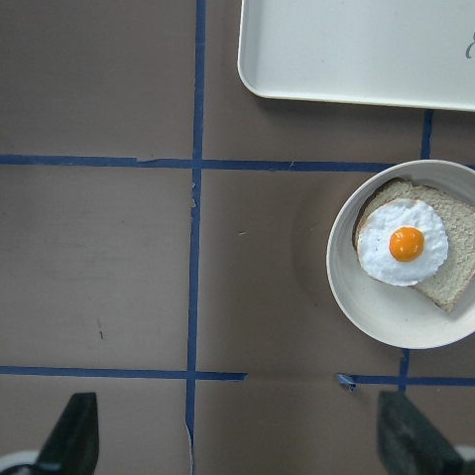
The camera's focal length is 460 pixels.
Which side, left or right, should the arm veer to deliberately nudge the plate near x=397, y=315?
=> Right.
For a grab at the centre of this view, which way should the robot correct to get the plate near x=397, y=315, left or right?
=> Right.
